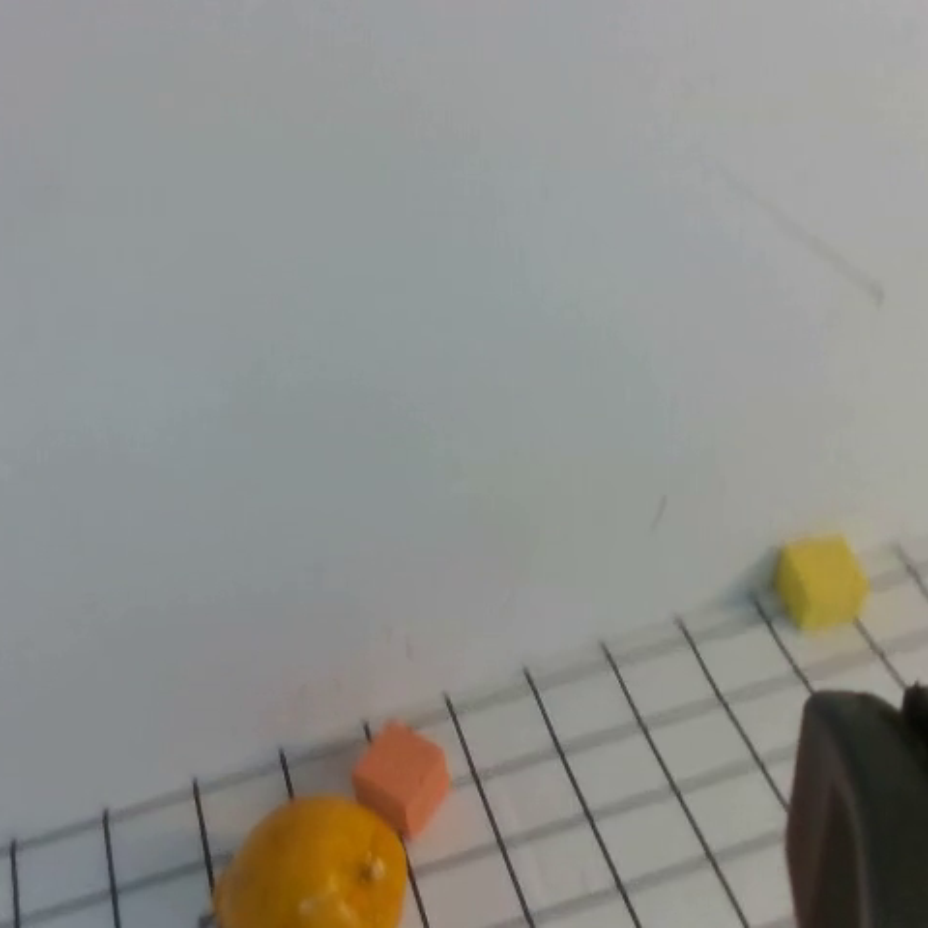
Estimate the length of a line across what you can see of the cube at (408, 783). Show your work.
Actual size ~ 5.1 cm
Opposite edges: (364, 750), (440, 807)
Size in the image = sqrt((440 - 364)**2 + (807 - 750)**2) = 95 px
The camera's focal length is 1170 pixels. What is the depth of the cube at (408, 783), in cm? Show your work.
Depth = focal length * actual size / size in the image = 1170 * 5.1 / 95 = 62.8 cm
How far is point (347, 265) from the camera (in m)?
0.466
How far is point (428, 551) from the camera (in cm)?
59.2
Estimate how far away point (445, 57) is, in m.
0.424
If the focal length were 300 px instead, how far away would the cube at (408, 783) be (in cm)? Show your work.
Depth = focal length * actual size / size in the image = 300 * 5.1 / 95 = 16.1 cm
